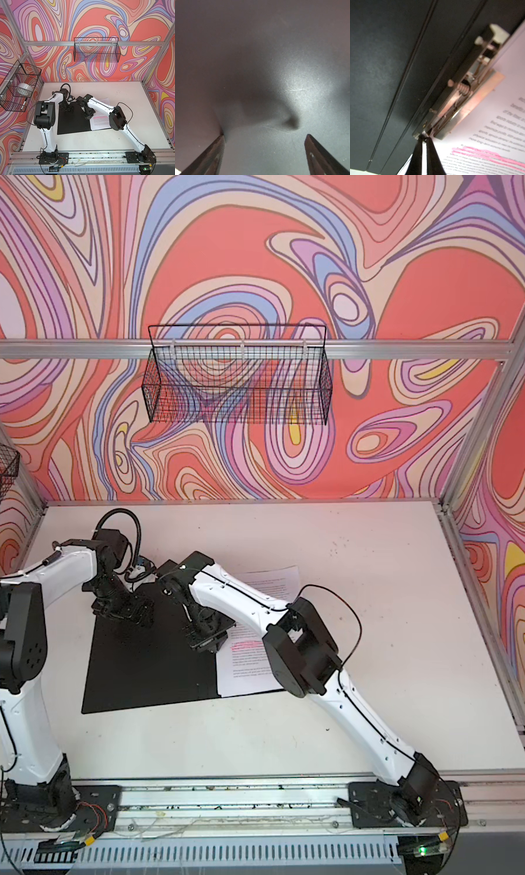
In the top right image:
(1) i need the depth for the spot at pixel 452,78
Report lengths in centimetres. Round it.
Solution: 7 cm.
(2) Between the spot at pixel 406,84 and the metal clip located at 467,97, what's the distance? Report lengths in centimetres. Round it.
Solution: 4 cm.
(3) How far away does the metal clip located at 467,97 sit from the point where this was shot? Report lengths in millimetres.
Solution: 69 mm.
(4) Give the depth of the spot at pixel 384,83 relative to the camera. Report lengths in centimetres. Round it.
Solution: 6 cm.
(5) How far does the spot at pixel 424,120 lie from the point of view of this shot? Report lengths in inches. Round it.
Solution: 3 in.
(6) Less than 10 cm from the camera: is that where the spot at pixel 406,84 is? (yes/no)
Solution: Yes.
